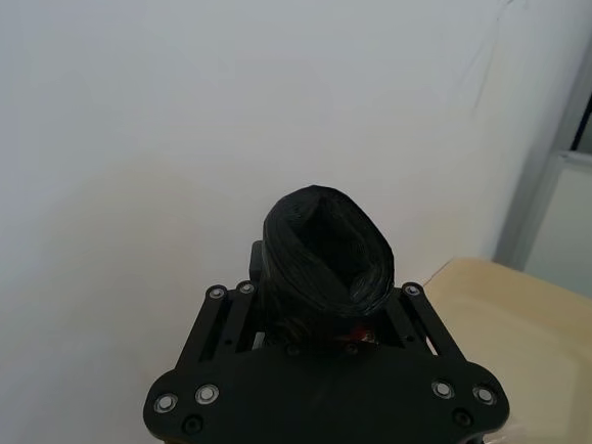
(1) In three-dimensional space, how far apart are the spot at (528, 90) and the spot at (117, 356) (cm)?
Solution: 69.4 centimeters
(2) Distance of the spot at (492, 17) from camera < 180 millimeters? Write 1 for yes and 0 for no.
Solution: 0
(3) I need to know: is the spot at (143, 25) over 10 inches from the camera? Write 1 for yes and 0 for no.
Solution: 0
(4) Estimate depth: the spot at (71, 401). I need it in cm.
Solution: 18.0 centimeters
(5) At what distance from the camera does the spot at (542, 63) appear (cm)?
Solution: 64.5 centimeters
